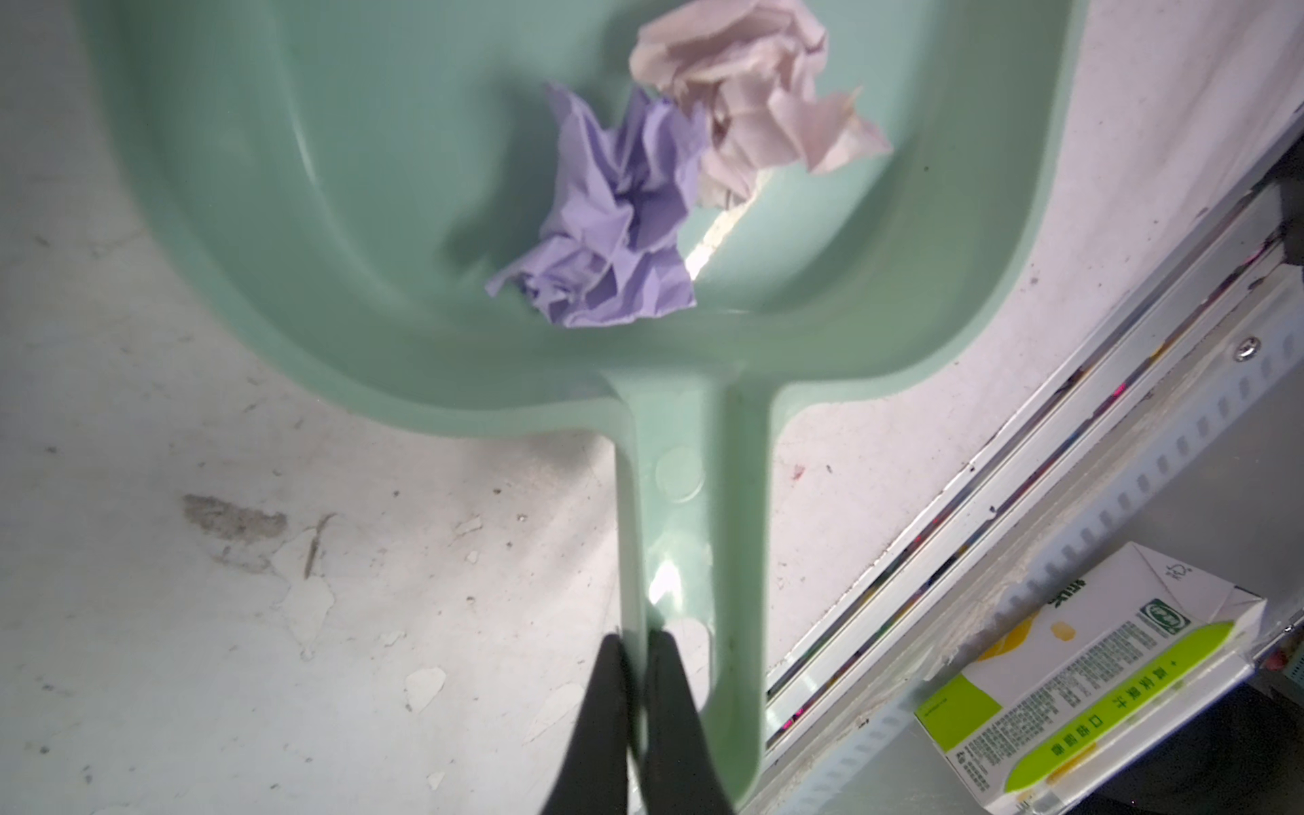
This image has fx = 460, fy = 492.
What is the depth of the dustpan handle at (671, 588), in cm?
8.6
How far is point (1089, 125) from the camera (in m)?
0.121
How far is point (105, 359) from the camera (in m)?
0.081
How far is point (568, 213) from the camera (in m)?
0.074
